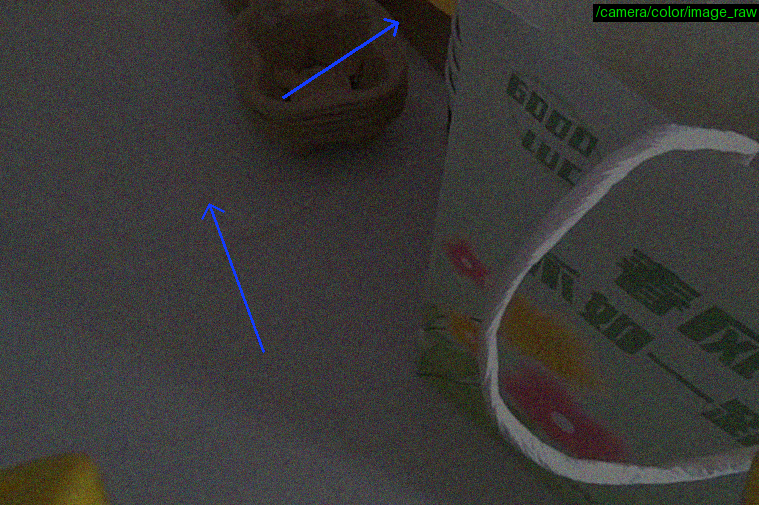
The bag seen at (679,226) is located 9.0 cm from the end effector's fingertips.
